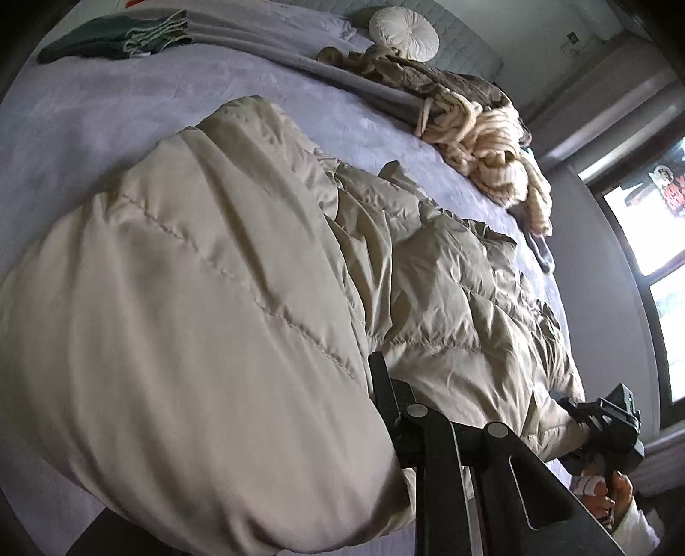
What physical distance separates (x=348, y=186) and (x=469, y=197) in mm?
435

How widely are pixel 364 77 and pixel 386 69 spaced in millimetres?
59

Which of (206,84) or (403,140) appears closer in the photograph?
(206,84)

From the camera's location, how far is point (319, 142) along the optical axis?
1.021ft

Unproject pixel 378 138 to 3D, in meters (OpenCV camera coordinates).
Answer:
(0.062, -0.271, 0.410)

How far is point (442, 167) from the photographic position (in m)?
0.529

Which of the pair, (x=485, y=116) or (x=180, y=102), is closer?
(x=180, y=102)

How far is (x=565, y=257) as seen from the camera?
2.975 ft

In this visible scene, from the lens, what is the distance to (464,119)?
1.405 feet

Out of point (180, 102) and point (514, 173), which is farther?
point (514, 173)

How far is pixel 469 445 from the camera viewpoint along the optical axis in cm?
6.2

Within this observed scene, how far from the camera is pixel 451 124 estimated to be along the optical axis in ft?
1.502

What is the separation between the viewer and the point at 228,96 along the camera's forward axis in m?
0.263

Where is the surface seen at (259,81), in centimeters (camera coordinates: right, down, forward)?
(-13.8, -34.5, 31.6)

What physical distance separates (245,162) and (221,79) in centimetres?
34.2

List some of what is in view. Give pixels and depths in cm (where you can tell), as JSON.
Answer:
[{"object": "folded dark green scarf", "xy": [115, 38]}, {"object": "brown garment", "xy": [428, 81], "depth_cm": 41.7}, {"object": "round white cushion", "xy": [405, 30]}, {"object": "beige quilted puffer jacket", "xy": [205, 299]}, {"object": "lilac bed cover", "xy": [107, 111]}]

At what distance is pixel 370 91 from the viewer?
0.452m

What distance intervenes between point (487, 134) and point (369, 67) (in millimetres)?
319
